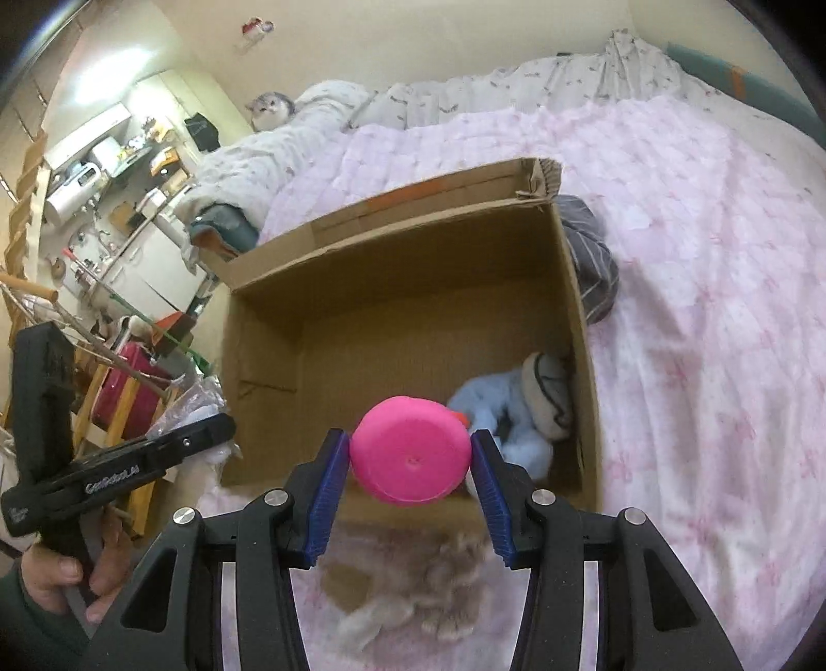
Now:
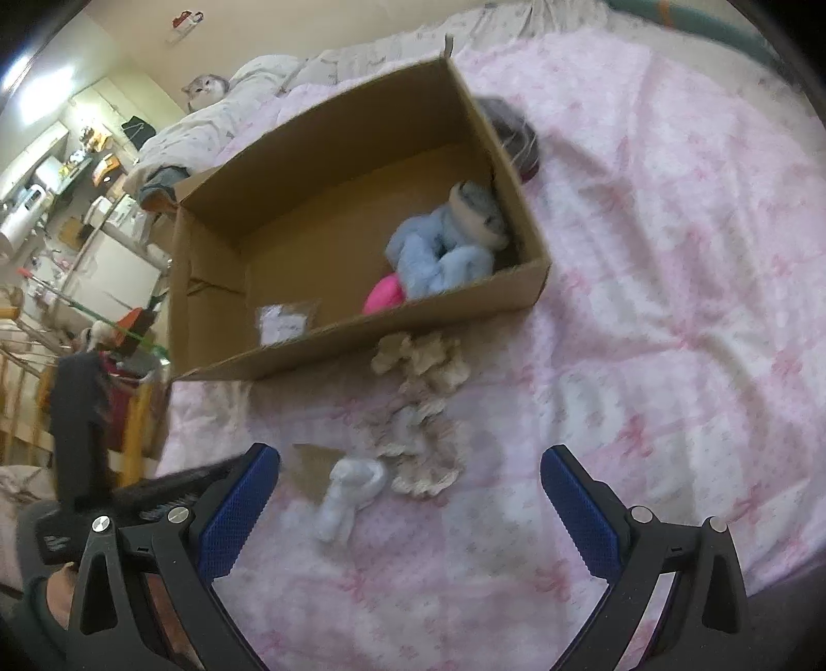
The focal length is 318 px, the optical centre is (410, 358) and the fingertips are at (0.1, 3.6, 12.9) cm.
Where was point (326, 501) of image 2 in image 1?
[356, 613]
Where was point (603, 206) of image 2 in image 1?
[667, 377]
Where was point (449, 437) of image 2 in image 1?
[477, 602]
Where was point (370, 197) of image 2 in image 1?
[438, 326]
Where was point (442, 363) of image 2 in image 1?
[483, 538]
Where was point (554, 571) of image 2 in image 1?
out of view
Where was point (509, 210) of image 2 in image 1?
[580, 413]
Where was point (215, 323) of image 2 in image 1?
[264, 425]
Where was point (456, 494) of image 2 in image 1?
[468, 637]
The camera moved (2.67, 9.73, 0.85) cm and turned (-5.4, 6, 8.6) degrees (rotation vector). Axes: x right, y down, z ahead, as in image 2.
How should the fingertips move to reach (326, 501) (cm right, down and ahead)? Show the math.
Same point in image 1: (356, 613)
Lens distortion: too large to triangulate
Estimated depth ~ 19.3 cm
Right of the camera ~ -5.7 cm
Down from the camera ~ 9.6 cm
Offset = (right, down, depth) - fingertips = (-5.7, 9.6, 19.3) - (0.1, 3.6, 12.9) = (-5.8, 6.0, 6.4) cm
Between the fingers? no
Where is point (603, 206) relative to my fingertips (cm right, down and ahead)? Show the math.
Same point in image 1: (667, 377)
Lens distortion: too large to triangulate
Estimated depth ~ 21.5 cm
Right of the camera ~ 16.7 cm
Down from the camera ~ -13.1 cm
Offset = (right, down, depth) - fingertips = (16.7, -13.1, 21.5) - (0.1, 3.6, 12.9) = (16.6, -16.7, 8.6) cm
Between the fingers? no
